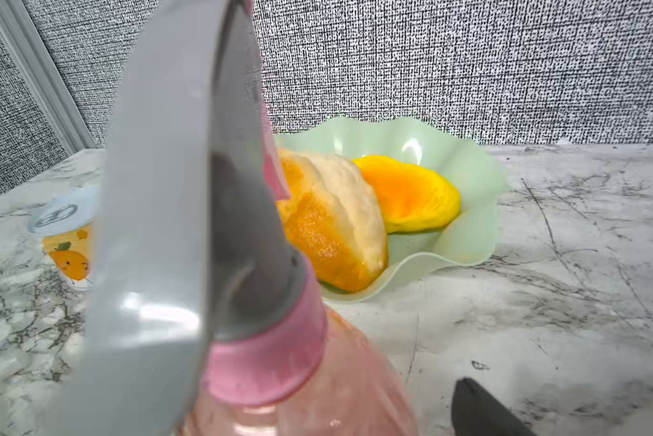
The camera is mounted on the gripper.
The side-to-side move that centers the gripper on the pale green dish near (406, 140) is 3.7 in right.
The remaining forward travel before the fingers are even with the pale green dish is 9.9 in.
